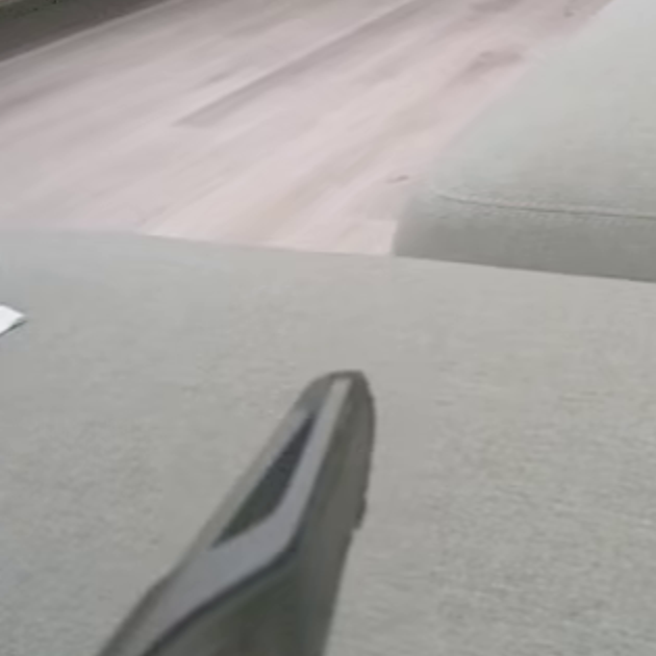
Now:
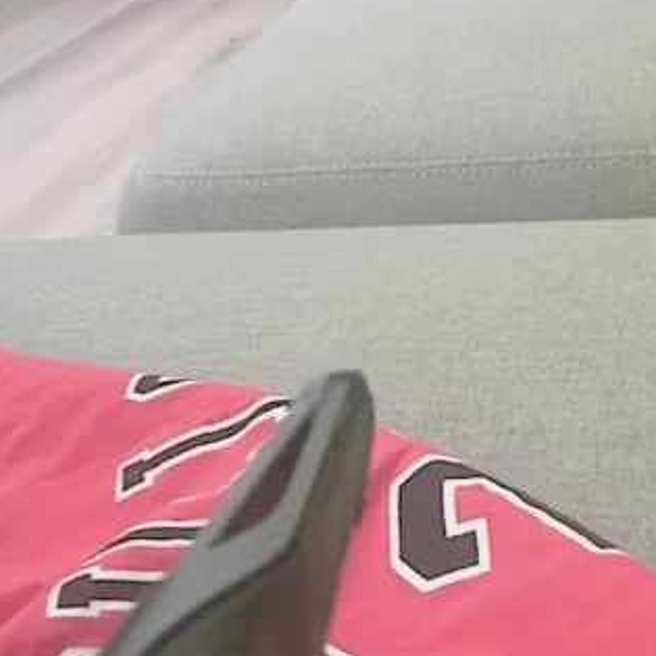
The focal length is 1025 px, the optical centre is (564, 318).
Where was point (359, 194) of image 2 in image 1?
[643, 242]
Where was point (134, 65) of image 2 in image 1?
[391, 69]
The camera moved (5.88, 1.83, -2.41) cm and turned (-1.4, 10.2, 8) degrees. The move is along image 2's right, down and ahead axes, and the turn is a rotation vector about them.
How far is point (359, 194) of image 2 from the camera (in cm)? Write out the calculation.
In image 1: (643, 242)
Lens distortion: small
Without the rotation = (643, 242) rotated by (1.4, -10.2, -8) degrees = (447, 219)
Disparity in x = 447 - 359 = 88 px
Pixels from centre = 447 - 564 = -117 px
Depth = (focal length × move right - pixels from centre × move ahead) / disparity = (1025 × 5.88 - (-117) × (-2.41)) / 88 = (6027 - 281.97) / 88 = 5745.03 / 88 = 65.3 cm
